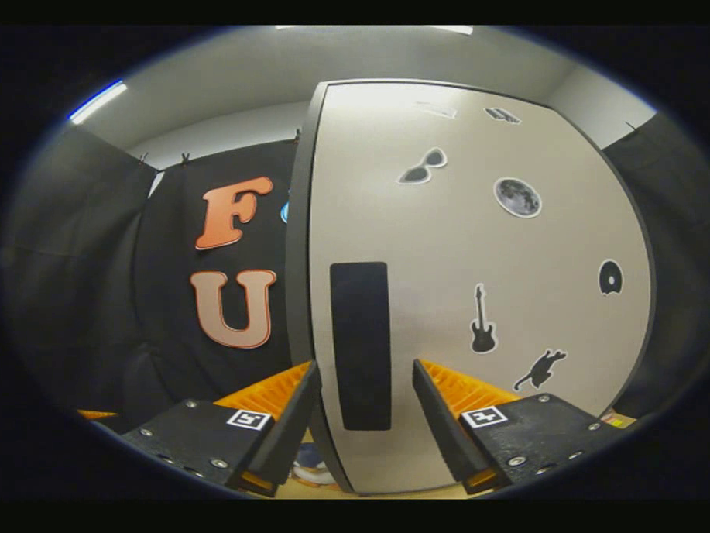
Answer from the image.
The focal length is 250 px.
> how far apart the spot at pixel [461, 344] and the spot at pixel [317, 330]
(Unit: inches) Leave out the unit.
4.1
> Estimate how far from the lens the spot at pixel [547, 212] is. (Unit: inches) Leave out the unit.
6.3
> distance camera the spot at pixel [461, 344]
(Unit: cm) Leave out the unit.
15.1
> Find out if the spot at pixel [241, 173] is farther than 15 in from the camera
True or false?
True
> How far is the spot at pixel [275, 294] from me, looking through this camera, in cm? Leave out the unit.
74.7
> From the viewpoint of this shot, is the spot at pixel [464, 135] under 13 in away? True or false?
True
